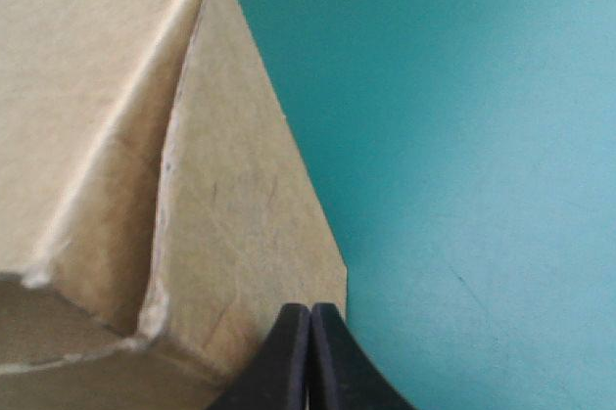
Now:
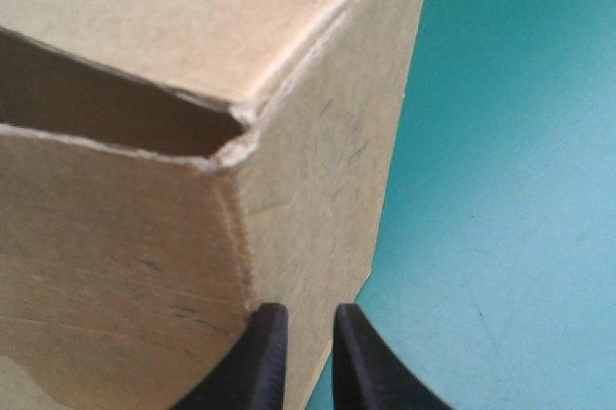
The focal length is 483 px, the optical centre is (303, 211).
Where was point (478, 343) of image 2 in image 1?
[465, 309]
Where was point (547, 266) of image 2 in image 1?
[512, 209]
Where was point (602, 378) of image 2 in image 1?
[595, 304]
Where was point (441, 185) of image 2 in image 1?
[387, 161]
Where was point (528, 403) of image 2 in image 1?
[529, 353]
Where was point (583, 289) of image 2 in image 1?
[552, 220]
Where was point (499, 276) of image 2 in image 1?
[468, 234]
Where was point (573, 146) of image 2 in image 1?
[505, 75]
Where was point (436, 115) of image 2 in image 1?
[363, 91]
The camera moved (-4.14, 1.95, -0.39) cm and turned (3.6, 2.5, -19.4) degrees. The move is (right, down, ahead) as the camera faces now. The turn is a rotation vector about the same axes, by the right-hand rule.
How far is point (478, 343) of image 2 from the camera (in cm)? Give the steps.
In image 1: (465, 309)
Lens distortion: small
With the camera's turn undone = (465, 309) rotated by (-3.6, -2.5, 19.4) degrees = (398, 384)
Shift in x = 398 − 478 = -80 px
Pixels from centre = 398 − 303 = 95 px
Depth = (focal length × move right − pixels from centre × move ahead) ÷ shift = (483 × (-4.14) − 95 × (-0.39)) ÷ (-80) = (-1999.62 − (-37.05)) ÷ (-80) = -1962.57 ÷ (-80) = 24.5 cm
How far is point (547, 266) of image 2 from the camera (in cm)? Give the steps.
In image 1: (512, 209)
Lens distortion: small
With the camera's turn undone = (512, 209) rotated by (-3.6, -2.5, 19.4) degrees = (473, 304)
Shift in x = 473 − 547 = -74 px
Pixels from centre = 473 − 303 = 170 px
Depth = (focal length × move right − pixels from centre × move ahead) ÷ shift = (483 × (-4.14) − 170 × (-0.39)) ÷ (-74) = (-1999.62 − (-66.3)) ÷ (-74) = -1933.32 ÷ (-74) = 26.1 cm
